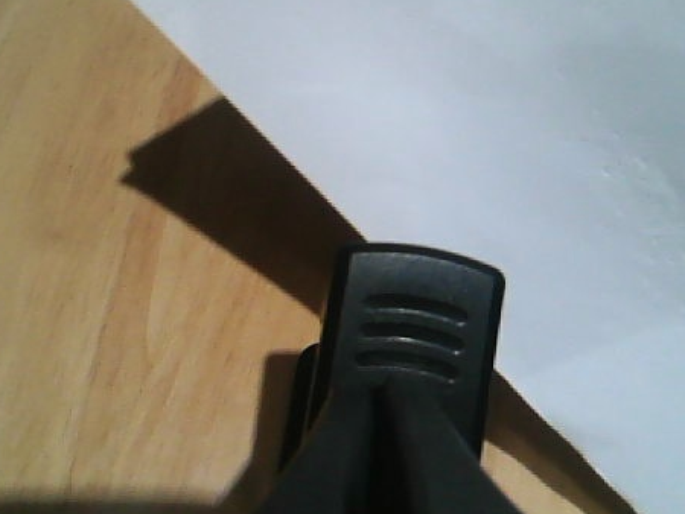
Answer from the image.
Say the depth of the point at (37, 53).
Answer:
252 millimeters
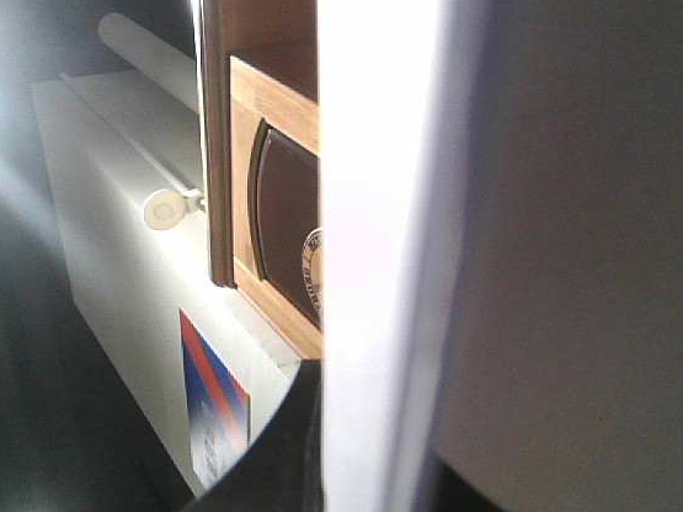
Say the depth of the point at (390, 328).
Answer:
67 millimeters
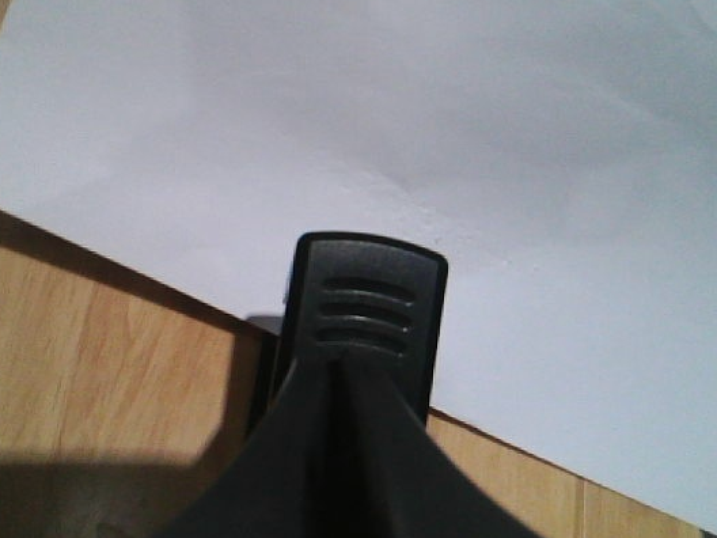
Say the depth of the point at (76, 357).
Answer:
198 millimeters
